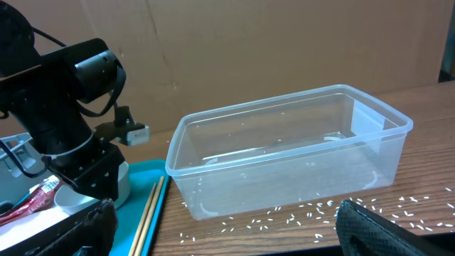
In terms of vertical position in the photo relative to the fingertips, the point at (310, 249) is further down.
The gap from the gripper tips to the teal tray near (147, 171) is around 422 millimeters.
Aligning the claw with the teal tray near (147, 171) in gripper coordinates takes 165 millimeters left and 211 millimeters down.
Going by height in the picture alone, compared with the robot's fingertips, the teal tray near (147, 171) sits higher.
